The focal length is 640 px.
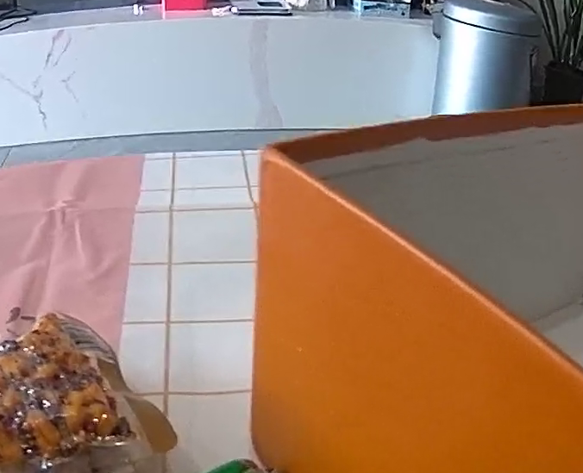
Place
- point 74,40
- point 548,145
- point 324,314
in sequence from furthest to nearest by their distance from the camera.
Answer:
point 74,40 > point 548,145 > point 324,314

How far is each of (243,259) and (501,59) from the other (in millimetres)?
1309

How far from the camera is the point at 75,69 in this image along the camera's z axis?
1.521 metres

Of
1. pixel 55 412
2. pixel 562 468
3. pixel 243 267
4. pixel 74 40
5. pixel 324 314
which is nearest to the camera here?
pixel 562 468

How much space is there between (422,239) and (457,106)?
1418 mm

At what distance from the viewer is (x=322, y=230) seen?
156 mm

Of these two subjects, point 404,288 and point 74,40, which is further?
point 74,40

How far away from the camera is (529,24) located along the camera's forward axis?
1.435m

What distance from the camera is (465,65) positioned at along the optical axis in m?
1.495

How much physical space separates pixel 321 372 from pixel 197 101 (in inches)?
59.92

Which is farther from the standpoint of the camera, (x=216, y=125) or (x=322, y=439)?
(x=216, y=125)

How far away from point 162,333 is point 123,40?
4.539ft

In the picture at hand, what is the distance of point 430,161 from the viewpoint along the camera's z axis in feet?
0.689

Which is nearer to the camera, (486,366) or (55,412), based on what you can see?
(486,366)

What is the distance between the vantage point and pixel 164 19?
1523mm

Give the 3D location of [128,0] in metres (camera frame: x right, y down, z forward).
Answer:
(-0.439, -0.692, 1.730)

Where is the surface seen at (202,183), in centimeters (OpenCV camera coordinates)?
(-5.7, -3.5, 42.0)

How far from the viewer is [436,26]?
5.109 ft

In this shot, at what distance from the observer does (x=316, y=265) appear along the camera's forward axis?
16.1cm

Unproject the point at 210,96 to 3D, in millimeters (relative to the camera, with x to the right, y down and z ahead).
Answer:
(-196, -362, 1620)

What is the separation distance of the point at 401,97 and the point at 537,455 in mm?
1660

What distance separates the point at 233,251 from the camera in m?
0.346

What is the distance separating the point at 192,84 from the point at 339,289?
1.519 metres
